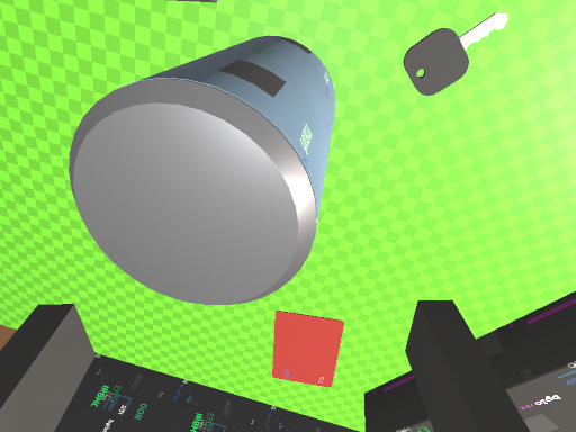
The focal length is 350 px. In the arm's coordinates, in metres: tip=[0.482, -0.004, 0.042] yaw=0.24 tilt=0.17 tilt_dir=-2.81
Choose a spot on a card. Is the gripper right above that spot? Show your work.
Card: pixel (306, 348)
Going straight down, the gripper lands at: (301, 163)
Error right in the image ≈ 0.008 m
Error up in the image ≈ -0.164 m
Image right, in the arm's axes = (cos(yaw), sin(yaw)) = (cos(0.24), sin(0.24)) = (0.971, 0.238)
Image up, in the arm's axes = (-sin(yaw), cos(yaw)) = (-0.238, 0.971)
Move = error right × image right + error up × image up = 0.008 × (0.971, 0.238) + (-0.164) × (-0.238, 0.971) = (0.047, -0.157) m
New position = tip + move = (0.482, -0.004) + (0.047, -0.157) = (0.529, -0.161) m
Distance to move = √(0.047² + (-0.157)²) = 0.164 m
Lined up (within 0.02 m)? 0.164 ≥ 0.02, so no
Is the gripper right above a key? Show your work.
Key: pixel (446, 55)
Going straight down, the gripper lands at: (301, 163)
Error right in the image ≈ 0.066 m
Error up in the image ≈ 0.060 m
Image right, in the arm's axes = (cos(yaw), sin(yaw)) = (cos(0.24), sin(0.24)) = (0.971, 0.238)
Image up, in the arm's axes = (-sin(yaw), cos(yaw)) = (-0.238, 0.971)
Move = error right × image right + error up × image up = 0.066 × (0.971, 0.238) + 0.060 × (-0.238, 0.971) = (0.050, 0.074) m
New position = tip + move = (0.482, -0.004) + (0.050, 0.074) = (0.532, 0.070) m
Distance to move = √(0.050² + 0.074²) = 0.089 m
Lined up (within 0.02 m)? 0.089 ≥ 0.02, so no
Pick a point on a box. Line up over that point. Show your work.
Box: pixel (520, 363)
Going straight down, the gripper lands at: (301, 163)
Error right in the image ≈ 0.144 m
Error up in the image ≈ -0.113 m
Image right, in the arm's axes = (cos(yaw), sin(yaw)) = (cos(0.24), sin(0.24)) = (0.971, 0.238)
Image up, in the arm's axes = (-sin(yaw), cos(yaw)) = (-0.238, 0.971)
Move = error right × image right + error up × image up = 0.144 × (0.971, 0.238) + (-0.113) × (-0.238, 0.971) = (0.167, -0.075) m
New position = tip + move = (0.482, -0.004) + (0.167, -0.075) = (0.649, -0.079) m
Distance to move = √(0.167² + (-0.075)²) = 0.183 m
Lined up to begin with (within 0.02 m)? 0.183 ≥ 0.02, so no
